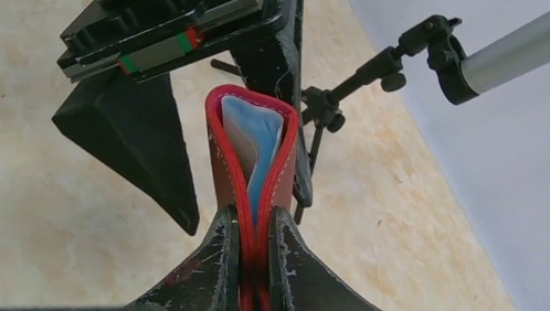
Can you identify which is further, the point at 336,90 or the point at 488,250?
the point at 488,250

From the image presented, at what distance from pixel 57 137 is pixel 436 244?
48.0 centimetres

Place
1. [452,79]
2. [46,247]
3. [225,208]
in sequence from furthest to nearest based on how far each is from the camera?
[452,79] > [46,247] > [225,208]

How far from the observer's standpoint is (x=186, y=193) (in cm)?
21.9

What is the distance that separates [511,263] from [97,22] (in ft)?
2.287

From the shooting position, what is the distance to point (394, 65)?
41.6 cm

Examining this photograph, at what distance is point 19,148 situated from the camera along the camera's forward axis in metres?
0.337

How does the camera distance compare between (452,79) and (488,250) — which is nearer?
(452,79)

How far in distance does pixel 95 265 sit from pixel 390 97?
1.668 ft

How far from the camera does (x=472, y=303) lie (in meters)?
0.621

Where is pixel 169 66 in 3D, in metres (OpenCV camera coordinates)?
(-0.038, -0.032, 0.171)

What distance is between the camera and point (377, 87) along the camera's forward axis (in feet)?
2.300

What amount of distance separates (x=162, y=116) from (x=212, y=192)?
215 millimetres

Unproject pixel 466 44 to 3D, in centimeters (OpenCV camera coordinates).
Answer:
(27.1, -15.7, 67.4)

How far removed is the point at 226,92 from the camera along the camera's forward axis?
163mm

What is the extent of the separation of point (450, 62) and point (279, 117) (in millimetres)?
264

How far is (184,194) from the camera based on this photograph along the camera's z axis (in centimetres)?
21.9

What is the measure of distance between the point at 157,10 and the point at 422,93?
0.633 metres

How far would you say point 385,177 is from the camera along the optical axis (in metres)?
0.617

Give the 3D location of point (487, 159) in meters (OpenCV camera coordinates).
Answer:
(0.307, 0.005, 0.690)

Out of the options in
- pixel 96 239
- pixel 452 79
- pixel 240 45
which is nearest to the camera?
pixel 240 45

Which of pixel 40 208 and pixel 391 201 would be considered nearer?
pixel 40 208

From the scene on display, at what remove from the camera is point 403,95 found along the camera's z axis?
745mm
